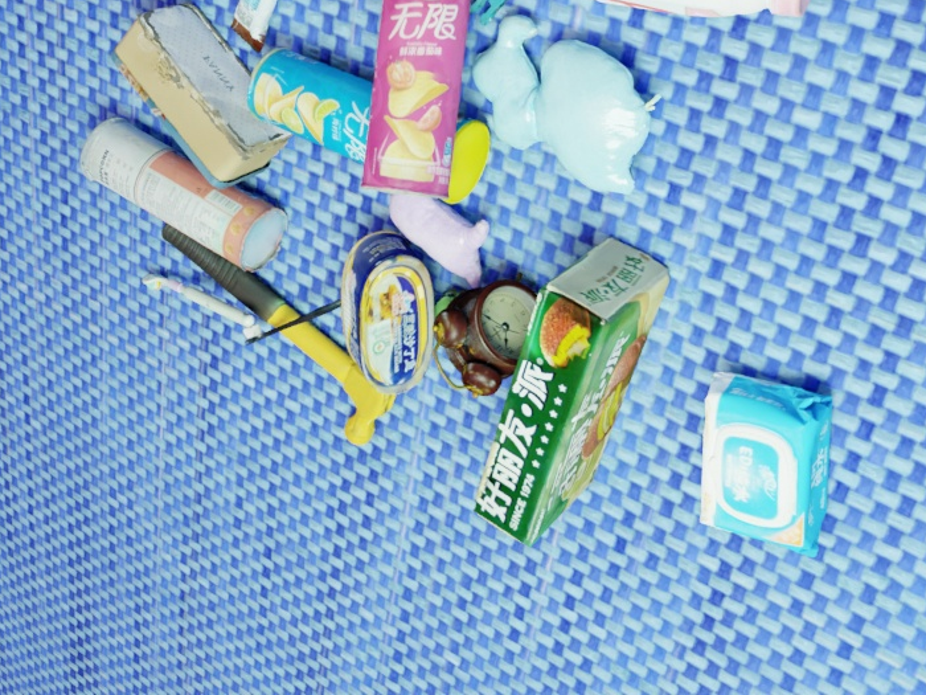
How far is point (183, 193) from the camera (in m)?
1.16
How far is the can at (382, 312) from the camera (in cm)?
108.1
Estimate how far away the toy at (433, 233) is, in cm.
104.8
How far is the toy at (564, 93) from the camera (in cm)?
93.0
